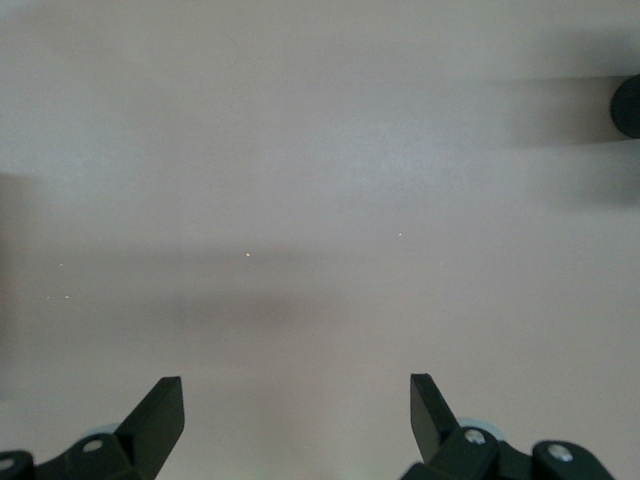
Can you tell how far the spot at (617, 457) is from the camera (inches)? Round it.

approx. 26 in

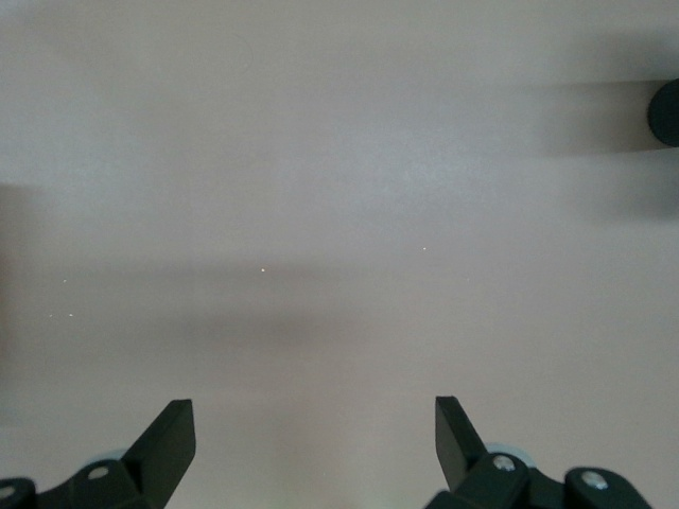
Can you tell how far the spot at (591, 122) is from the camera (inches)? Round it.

approx. 23 in

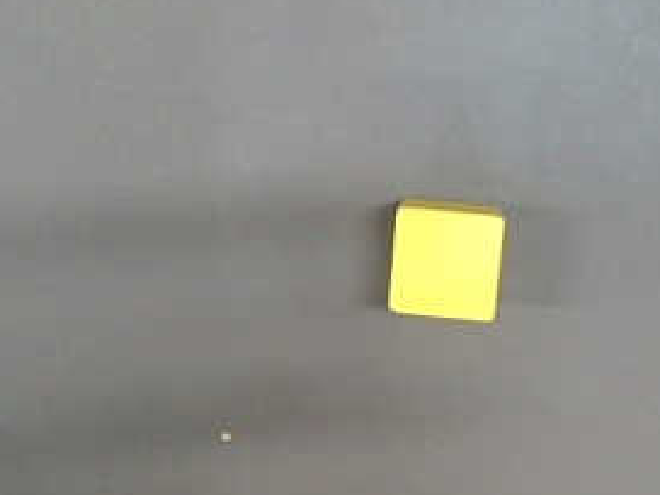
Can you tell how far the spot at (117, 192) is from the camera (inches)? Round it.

approx. 19 in

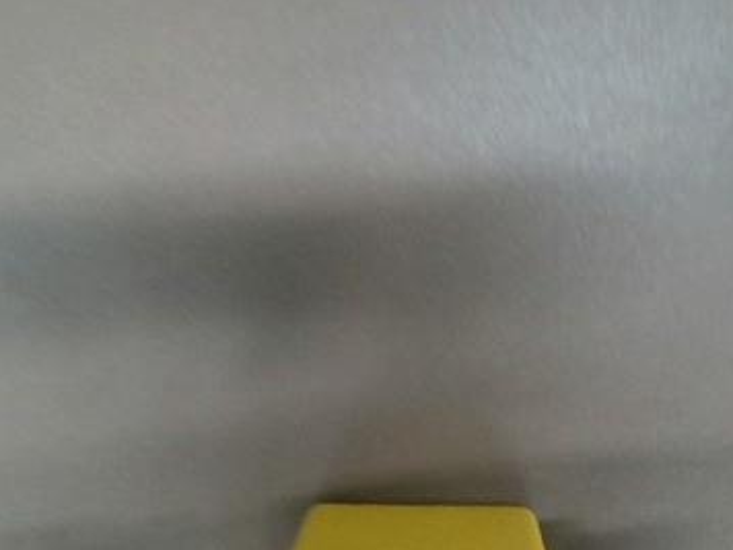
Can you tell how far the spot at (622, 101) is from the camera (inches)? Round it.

approx. 6 in

